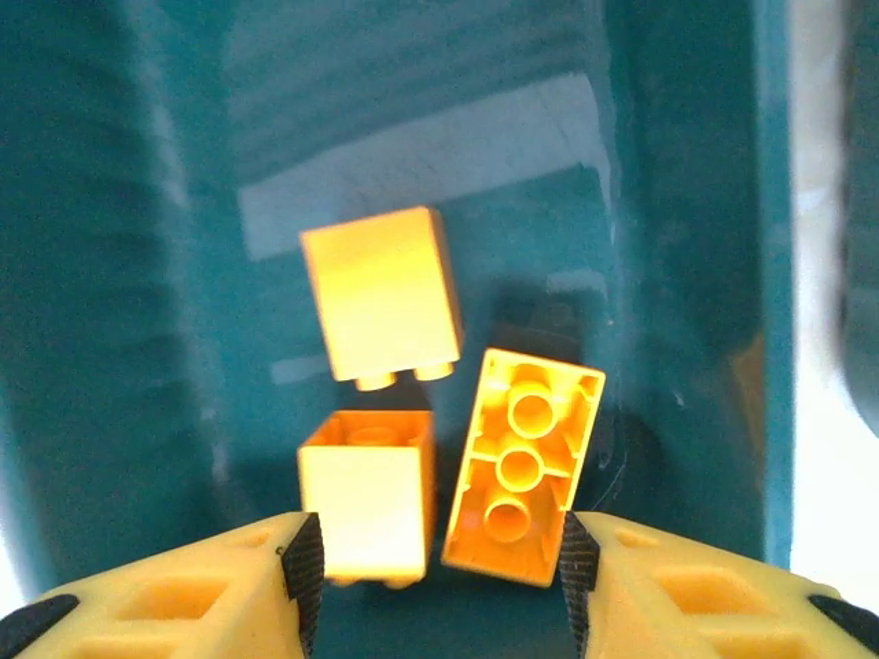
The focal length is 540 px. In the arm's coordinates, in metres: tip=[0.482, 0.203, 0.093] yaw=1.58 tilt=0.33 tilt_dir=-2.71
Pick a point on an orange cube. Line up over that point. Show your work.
Orange cube: pixel (367, 460)
Spot straight below the gripper: (470, 433)
Gap right in the image: about -0.026 m
Gap up in the image: about -0.004 m
Image right, in the arm's axes = (cos(yaw), sin(yaw)) = (cos(1.58), sin(1.58)) = (-0.009, 1.000)
Image up, in the arm's axes = (-sin(yaw), cos(yaw)) = (-1.000, -0.009)
Move = gap right * image right + gap up * image up = -0.026 * (-0.009, 1.000) + (-0.004) * (-1.000, -0.009) = (0.004, -0.026) m
Target = tip + move = (0.482, 0.203) + (0.004, -0.026) = (0.486, 0.177) m
Distance to move = sqrt(0.004^2 + (-0.026)^2) = 0.026 m
Lined up already (within 0.02 m)? 0.026 >= 0.02, so no
